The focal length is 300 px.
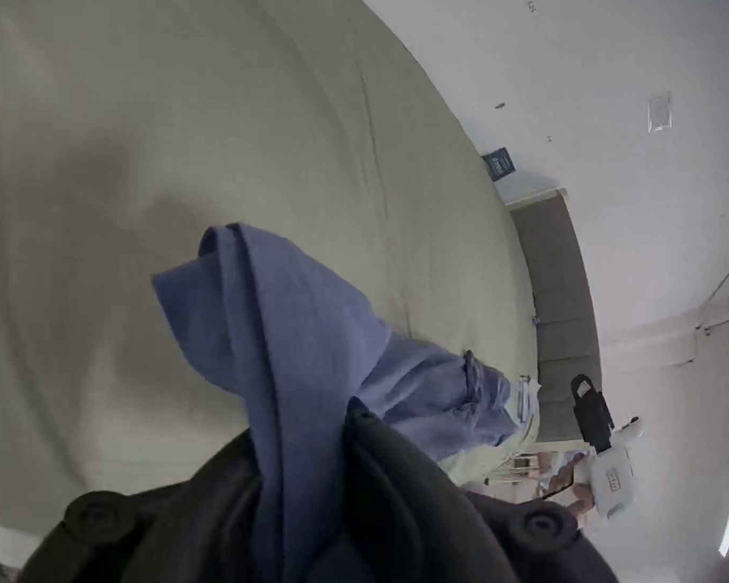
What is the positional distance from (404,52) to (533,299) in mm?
1075

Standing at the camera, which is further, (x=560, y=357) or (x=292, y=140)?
(x=560, y=357)

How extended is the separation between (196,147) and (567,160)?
1586 millimetres

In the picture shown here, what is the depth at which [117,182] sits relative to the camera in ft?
0.436

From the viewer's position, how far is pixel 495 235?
0.937 m

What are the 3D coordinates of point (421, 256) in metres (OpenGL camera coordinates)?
(0.084, 0.051, -0.437)

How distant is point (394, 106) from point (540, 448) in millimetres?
1240

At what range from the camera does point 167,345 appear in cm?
14.9

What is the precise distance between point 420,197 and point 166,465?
47.8cm

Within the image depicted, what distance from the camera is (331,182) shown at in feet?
0.974

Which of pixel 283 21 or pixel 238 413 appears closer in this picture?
pixel 238 413

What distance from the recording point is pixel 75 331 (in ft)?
0.351

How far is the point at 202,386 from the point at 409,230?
33.8cm

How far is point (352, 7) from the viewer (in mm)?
525

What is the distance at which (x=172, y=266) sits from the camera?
0.157 metres

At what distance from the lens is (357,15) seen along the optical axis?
1.741ft

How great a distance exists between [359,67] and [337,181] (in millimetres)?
292

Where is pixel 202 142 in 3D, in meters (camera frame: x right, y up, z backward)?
(-0.119, 0.111, -0.184)

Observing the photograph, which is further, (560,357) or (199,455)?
(560,357)

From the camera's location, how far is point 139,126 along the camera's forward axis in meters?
0.143

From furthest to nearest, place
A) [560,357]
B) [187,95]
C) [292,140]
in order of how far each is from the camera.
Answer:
[560,357], [292,140], [187,95]

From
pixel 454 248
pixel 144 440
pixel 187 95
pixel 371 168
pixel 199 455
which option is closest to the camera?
pixel 144 440

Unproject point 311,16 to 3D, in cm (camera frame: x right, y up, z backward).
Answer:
(-6.9, 43.9, -34.3)
